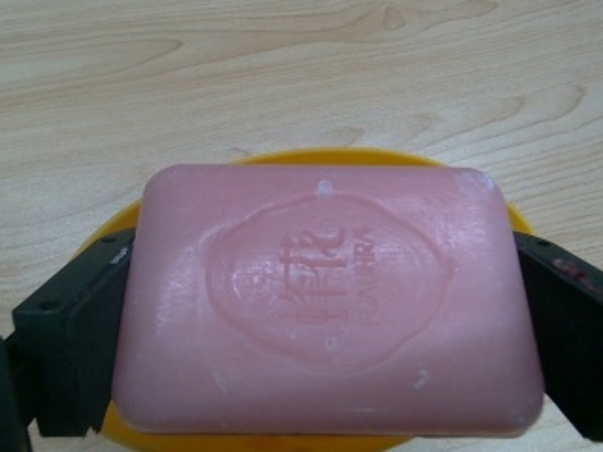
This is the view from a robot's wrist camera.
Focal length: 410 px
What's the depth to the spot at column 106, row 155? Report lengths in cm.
16.4 cm.
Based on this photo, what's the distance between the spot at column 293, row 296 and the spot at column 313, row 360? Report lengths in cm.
1.1 cm.
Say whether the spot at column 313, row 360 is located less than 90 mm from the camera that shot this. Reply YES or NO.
YES.
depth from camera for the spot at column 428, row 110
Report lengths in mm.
193 mm.
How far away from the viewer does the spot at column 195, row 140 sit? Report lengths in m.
0.172 m.
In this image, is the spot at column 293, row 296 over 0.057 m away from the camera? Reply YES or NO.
YES.
